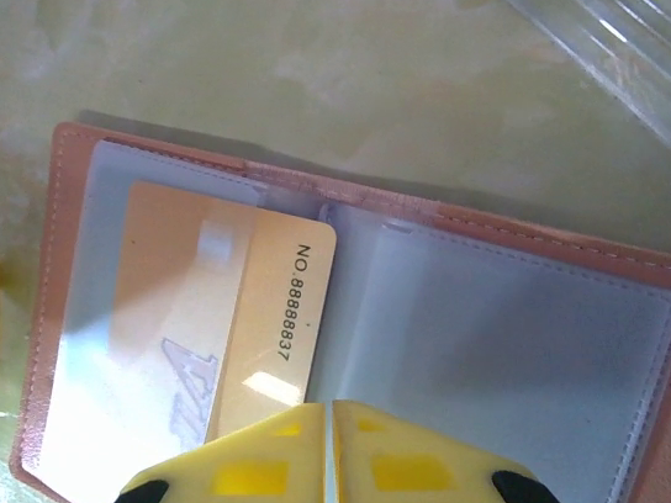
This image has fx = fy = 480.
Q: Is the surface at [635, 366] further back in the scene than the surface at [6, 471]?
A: nope
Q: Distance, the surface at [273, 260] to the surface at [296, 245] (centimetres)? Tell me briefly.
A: It's about 0.7 centimeters.
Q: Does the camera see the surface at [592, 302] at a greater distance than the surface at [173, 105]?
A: nope
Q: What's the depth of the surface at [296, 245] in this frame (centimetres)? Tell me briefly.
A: The depth is 10.5 centimeters.
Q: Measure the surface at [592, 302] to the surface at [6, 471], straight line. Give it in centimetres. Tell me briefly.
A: Best guess: 17.1 centimeters.
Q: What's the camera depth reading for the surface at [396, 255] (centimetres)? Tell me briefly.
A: It's roughly 10.4 centimeters from the lens.
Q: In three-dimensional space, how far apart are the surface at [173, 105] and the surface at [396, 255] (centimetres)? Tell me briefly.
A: Best guess: 6.8 centimeters.
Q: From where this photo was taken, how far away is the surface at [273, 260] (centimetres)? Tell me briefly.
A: I'd estimate 10.7 centimeters.
